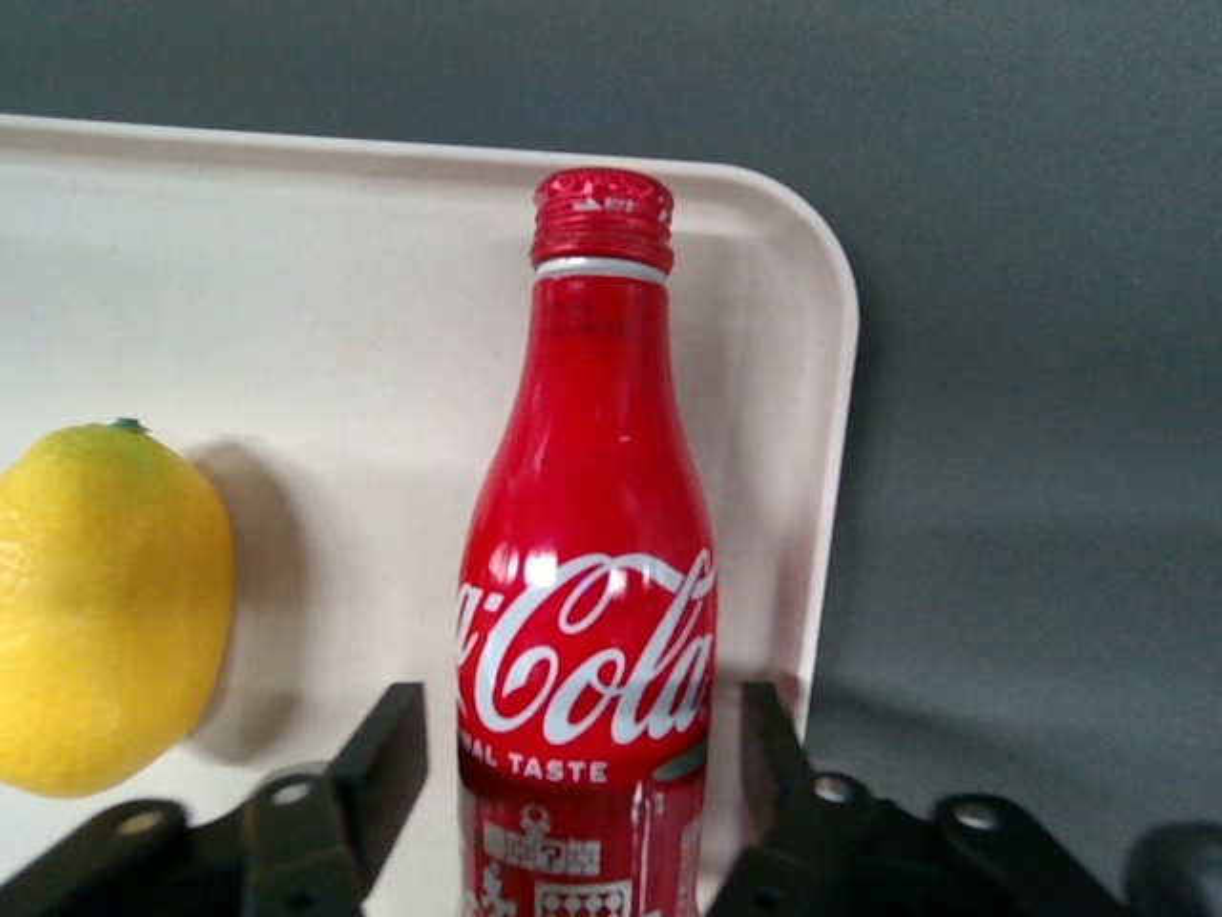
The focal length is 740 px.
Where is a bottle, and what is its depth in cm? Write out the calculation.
Location: (587, 593)
Edges: (468, 542), (711, 542)
Size in pixels = 711 − 468 = 243 px
Actual size ≈ 4.7 cm
Depth = focal length × actual size ÷ size in pixels = 740 × 4.7 ÷ 243 = 14.3 cm
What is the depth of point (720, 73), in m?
0.178
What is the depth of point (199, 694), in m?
0.173
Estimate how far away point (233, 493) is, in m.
0.194
